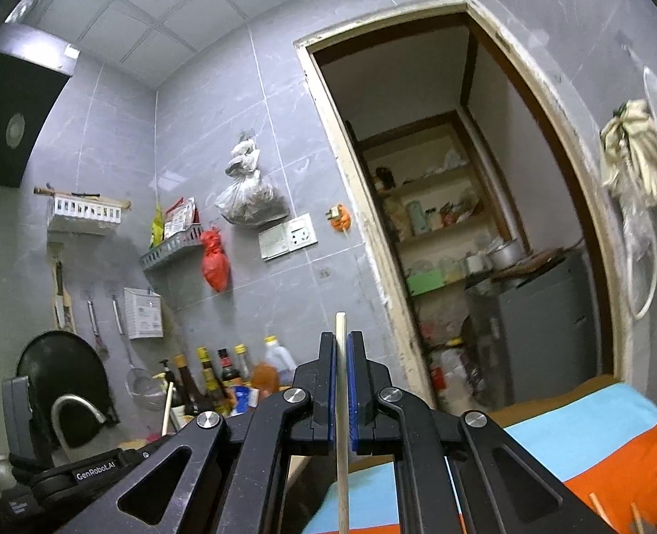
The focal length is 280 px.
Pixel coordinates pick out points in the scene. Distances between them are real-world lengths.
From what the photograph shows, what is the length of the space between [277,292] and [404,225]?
1387 millimetres

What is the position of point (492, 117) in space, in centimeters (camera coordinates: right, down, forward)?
(96.8, -89.8, 126.4)

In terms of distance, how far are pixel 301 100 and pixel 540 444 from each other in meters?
1.027

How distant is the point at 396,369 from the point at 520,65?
3.482ft

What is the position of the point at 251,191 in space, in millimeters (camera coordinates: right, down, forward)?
(-208, -204, 712)

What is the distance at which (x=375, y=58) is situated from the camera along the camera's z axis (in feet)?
3.741

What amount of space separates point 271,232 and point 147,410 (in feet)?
2.273

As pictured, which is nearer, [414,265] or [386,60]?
[386,60]

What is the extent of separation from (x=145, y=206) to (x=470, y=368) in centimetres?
187.5

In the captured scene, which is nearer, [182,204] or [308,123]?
[308,123]

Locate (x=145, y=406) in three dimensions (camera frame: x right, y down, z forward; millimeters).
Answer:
(-571, 429, 639)

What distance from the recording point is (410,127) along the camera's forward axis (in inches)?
72.44

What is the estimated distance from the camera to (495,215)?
5.444 feet

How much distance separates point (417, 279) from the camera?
5.767 ft

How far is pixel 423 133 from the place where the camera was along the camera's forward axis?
1865 mm

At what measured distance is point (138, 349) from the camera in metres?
0.715

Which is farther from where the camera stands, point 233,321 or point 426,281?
point 426,281

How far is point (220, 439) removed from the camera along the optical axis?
0.063 metres

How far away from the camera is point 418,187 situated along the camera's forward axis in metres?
1.945

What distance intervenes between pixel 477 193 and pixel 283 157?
1.630 meters

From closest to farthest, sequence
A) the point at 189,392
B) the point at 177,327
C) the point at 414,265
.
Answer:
the point at 189,392 < the point at 177,327 < the point at 414,265

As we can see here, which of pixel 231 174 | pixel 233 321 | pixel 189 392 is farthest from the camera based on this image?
pixel 233 321

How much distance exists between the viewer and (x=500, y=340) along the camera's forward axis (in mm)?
961
